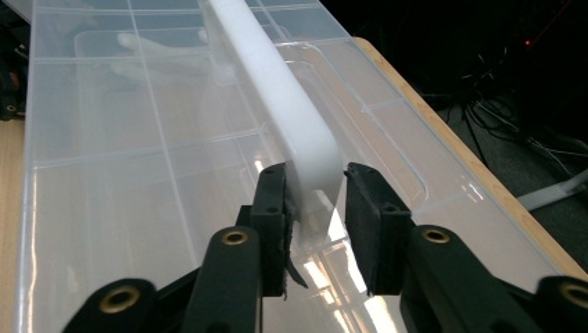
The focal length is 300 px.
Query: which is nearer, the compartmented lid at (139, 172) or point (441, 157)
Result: The compartmented lid at (139, 172).
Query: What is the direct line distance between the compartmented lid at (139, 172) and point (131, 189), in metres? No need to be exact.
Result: 0.02 m.
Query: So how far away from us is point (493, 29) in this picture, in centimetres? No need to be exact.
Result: 125 cm.
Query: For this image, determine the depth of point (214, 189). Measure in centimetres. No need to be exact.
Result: 29 cm.
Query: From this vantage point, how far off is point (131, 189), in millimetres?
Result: 273 mm.
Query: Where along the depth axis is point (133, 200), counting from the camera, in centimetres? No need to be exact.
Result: 27 cm.
